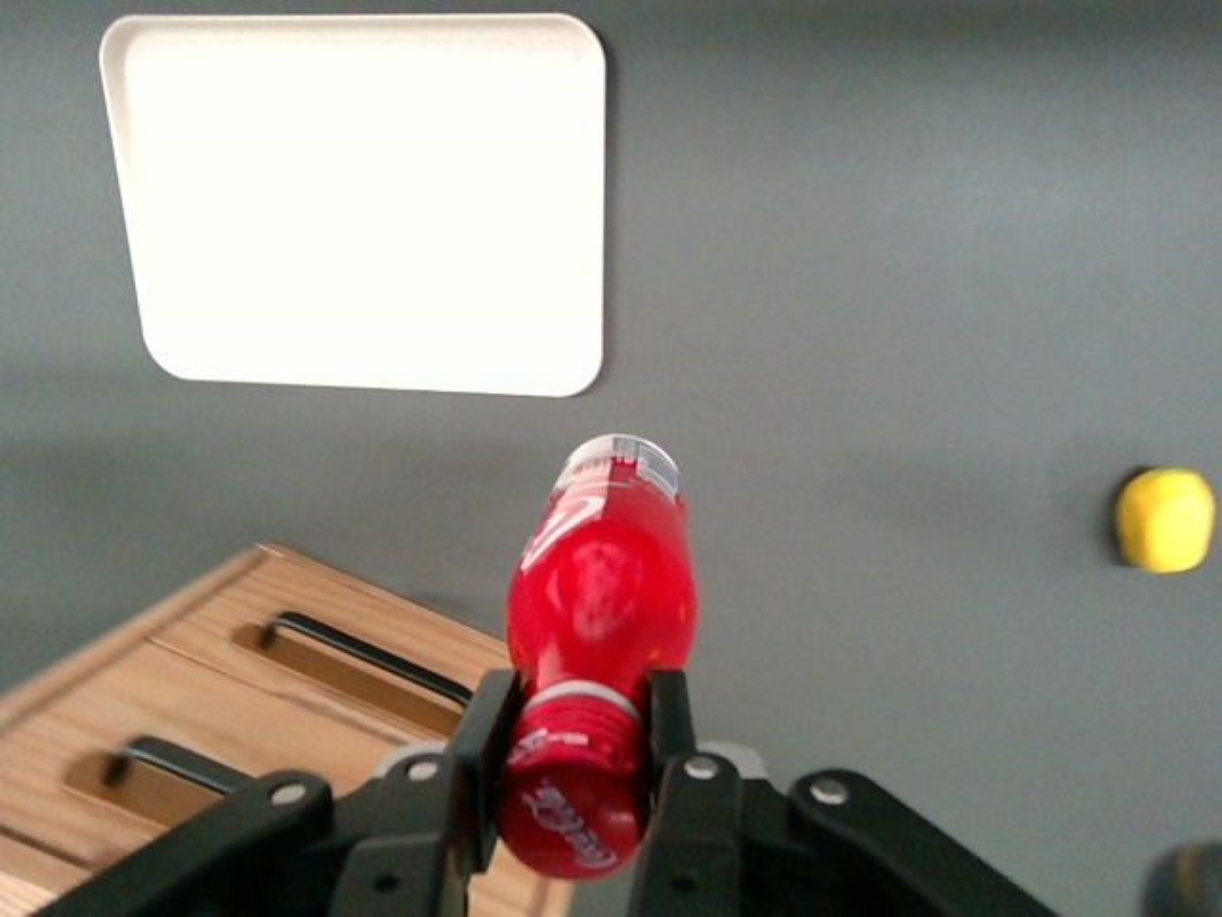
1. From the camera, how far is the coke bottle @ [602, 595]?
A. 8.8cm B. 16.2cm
B. 16.2cm
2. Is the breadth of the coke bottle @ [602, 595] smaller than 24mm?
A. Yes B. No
B. No
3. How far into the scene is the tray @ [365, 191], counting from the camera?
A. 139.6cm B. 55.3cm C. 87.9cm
B. 55.3cm
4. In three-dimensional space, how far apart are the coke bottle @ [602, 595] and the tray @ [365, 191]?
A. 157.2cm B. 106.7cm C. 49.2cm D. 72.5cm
C. 49.2cm
